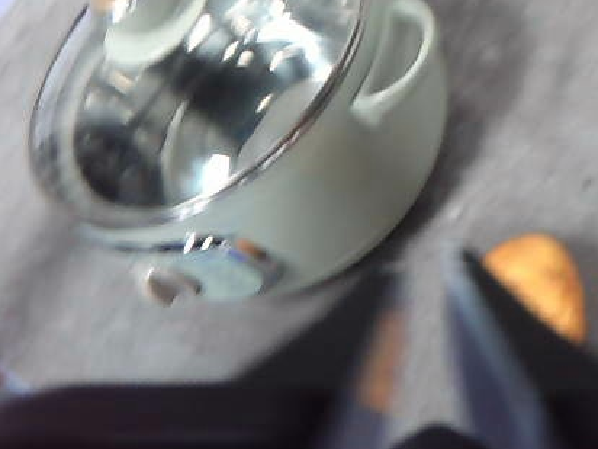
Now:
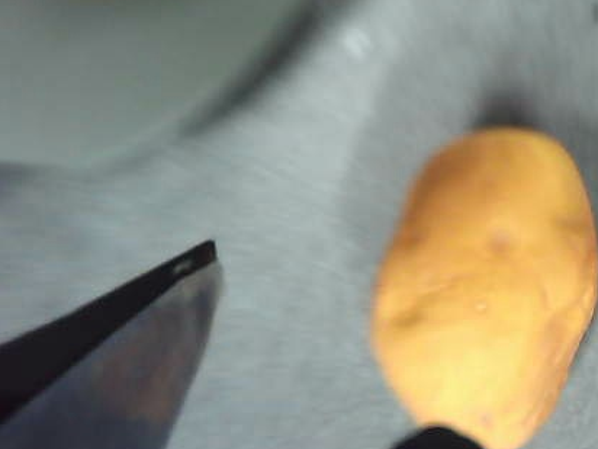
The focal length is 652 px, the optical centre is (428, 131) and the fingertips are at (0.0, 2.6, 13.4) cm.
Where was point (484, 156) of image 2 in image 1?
[508, 242]
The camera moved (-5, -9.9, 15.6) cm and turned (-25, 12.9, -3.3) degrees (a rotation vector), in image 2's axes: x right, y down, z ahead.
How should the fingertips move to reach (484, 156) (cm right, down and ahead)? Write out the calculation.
Same point in image 1: (508, 242)
Lens distortion: small
Without the rotation = (508, 242) rotated by (25, -12.9, 3.3) degrees = (360, -49)
Parallax in y = -49 - 156 = -205 px
Pixels from centre = -49 - 131 = -180 px
Depth = (focal length * move down - pixels from centre * move ahead) / parallax = (652 * (-9.9) - (-180) * 15.6) / (-205) = (-6454.8 - (-2808)) / (-205) = -3646.8 / (-205) = 17.8 cm
Right of the camera = (x - centre x) * depth / focal length = (484 - 428) * 17.8 / 652 = 1.5 cm
Down from the camera = (y - centre y) * depth / focal length = (156 - 131) * 17.8 / 652 = 0.7 cm
From the fingertips = (right, down, depth) - fingertips = (1.5, 0.7, 17.8) - (0.0, 2.6, 13.4) = (1.5, -1.9, 4.4) cm
Between the fingers? no
